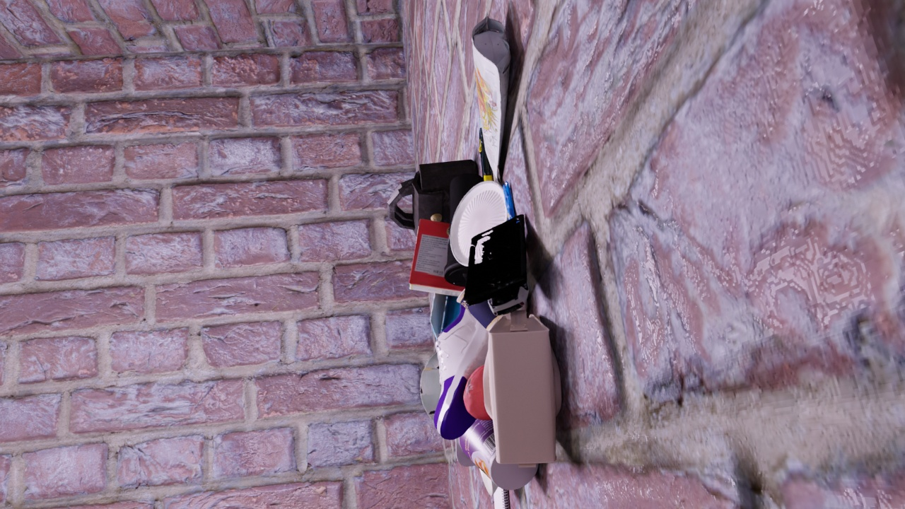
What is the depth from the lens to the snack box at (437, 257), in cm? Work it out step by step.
Opposite edges: (436, 221), (436, 293)
Physical span across the line of sight ≈ 14.6 cm
Span in pixels = 293 - 221 = 72 px
Focal length ≈ 650 px
Depth = focal length × physical span / span in pixels = 650 × 14.6 / 72 = 131.8 cm
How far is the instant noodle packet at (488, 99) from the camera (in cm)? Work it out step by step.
Opposite edges: (489, 18), (500, 182)
Physical span across the line of sight ≈ 27.1 cm
Span in pixels = √((500 - 489)² + (182 - 18)²) = 164 px
Depth = focal length × physical span / span in pixels = 650 × 27.1 / 164 = 107.4 cm
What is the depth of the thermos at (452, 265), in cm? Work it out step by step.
Opposite edges: (468, 173), (450, 283)
Physical span across the line of sight ≈ 21.5 cm
Span in pixels = √((468 - 450)² + (283 - 173)²) = 111 px
Depth = focal length × physical span / span in pixels = 650 × 21.5 / 111 = 125.9 cm
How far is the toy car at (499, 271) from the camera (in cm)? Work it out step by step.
Opposite edges: (512, 217), (497, 315)
Physical span across the line of sight ≈ 14.2 cm
Span in pixels = √((512 - 497)² + (315 - 217)²) = 99 px
Depth = focal length × physical span / span in pixels = 650 × 14.2 / 99 = 93.2 cm
